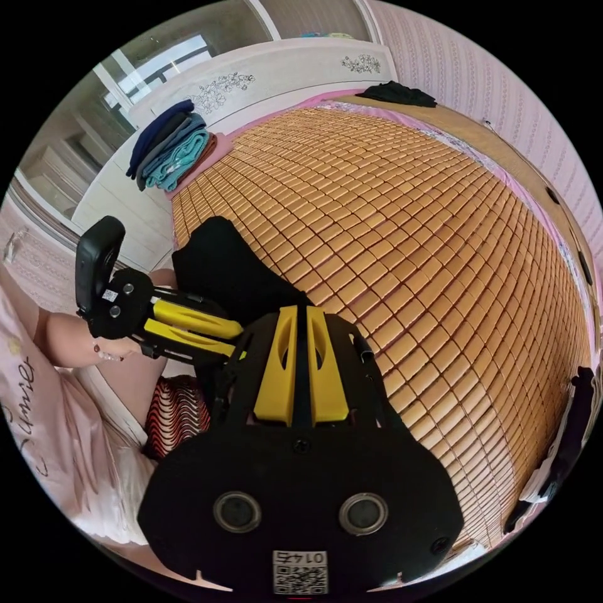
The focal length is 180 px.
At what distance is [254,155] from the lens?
45.2 centimetres

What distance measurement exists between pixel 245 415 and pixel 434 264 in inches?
11.85

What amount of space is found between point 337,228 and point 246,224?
0.19 m

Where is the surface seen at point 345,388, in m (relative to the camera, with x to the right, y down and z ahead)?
(0.017, 0.033, 0.067)

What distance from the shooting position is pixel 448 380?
170 millimetres

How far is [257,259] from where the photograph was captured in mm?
284

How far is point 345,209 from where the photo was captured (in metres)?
0.29

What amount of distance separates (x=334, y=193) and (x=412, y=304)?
0.841 feet

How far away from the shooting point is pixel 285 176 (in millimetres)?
360

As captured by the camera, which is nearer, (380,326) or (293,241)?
(380,326)

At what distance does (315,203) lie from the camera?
0.31 meters

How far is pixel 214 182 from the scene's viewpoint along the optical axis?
0.45m

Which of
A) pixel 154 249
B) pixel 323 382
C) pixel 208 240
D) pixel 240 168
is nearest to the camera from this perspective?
pixel 323 382

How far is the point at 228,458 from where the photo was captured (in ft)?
0.13

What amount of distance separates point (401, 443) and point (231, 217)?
0.45m

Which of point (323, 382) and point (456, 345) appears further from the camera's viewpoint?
point (456, 345)

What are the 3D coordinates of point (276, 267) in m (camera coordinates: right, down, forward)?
(-0.045, -0.066, 0.283)

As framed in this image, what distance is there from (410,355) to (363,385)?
0.17m

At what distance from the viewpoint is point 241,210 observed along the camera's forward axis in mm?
354

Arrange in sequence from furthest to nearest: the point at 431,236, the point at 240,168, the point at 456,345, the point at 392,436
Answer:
1. the point at 240,168
2. the point at 431,236
3. the point at 456,345
4. the point at 392,436

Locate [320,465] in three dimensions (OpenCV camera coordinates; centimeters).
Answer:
(0.5, 4.5, 3.9)

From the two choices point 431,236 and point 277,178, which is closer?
point 431,236

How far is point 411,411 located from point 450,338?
109 mm
